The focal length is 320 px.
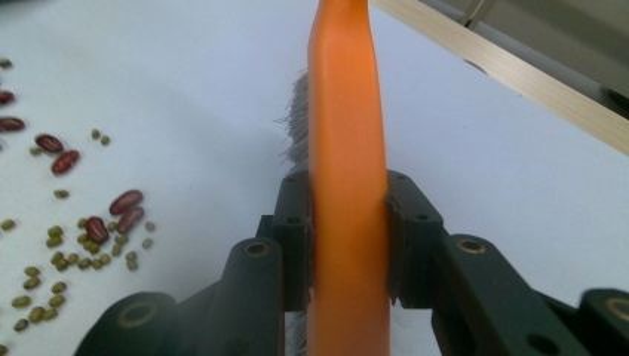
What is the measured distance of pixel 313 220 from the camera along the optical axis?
3.41 inches

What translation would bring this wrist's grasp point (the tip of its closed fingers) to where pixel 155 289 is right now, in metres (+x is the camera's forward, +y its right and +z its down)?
(0.034, -0.082, 0.045)

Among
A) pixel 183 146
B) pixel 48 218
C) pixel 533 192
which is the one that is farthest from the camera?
pixel 533 192

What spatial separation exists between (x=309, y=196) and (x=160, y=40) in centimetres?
21.0

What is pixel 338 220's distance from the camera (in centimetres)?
8.5

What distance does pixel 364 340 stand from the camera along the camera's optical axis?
8.5 cm

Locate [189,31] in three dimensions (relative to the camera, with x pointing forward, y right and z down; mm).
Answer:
(245, -95, -111)

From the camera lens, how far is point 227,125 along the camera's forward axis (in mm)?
205

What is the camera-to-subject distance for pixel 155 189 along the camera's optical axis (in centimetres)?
17.3

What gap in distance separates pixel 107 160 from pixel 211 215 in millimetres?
66

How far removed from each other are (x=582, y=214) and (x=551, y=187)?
0.086ft

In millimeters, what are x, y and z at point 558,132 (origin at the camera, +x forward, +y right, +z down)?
(272, 208, -38)

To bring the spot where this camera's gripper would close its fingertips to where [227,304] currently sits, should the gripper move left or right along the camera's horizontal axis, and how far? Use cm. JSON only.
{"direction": "left", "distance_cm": 2.3}

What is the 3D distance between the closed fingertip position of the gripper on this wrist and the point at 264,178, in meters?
0.087

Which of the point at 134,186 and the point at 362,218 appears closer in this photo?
the point at 362,218

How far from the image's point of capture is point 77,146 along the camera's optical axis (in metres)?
0.176

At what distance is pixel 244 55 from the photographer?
0.243 meters

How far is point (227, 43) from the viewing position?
24.6cm

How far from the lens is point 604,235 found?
0.726 ft

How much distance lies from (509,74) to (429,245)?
0.342 metres

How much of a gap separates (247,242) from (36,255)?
0.133 metres

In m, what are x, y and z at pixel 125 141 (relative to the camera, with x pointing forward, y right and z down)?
(0.184, -0.108, -0.020)

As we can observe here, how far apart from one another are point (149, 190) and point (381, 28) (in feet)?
0.813

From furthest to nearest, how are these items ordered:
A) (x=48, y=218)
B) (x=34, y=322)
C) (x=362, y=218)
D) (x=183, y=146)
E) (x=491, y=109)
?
(x=491, y=109) → (x=183, y=146) → (x=48, y=218) → (x=34, y=322) → (x=362, y=218)

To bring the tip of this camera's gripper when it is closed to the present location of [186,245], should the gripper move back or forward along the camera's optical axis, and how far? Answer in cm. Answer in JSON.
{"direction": "forward", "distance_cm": 4.8}

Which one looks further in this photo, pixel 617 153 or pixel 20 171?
pixel 617 153

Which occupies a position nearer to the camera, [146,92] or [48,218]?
[48,218]
